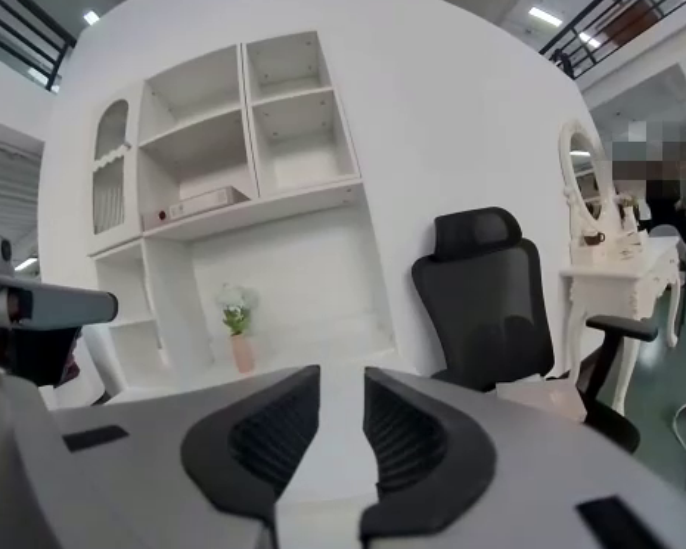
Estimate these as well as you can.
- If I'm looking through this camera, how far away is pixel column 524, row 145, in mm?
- About 875 mm from the camera.
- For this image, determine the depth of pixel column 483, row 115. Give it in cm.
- It's about 84.6 cm away.
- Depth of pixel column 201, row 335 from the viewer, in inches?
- About 30.8 in.
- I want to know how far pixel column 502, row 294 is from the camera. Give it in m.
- Around 0.744 m.
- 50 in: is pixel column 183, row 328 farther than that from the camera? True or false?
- False
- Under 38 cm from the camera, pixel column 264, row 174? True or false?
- False
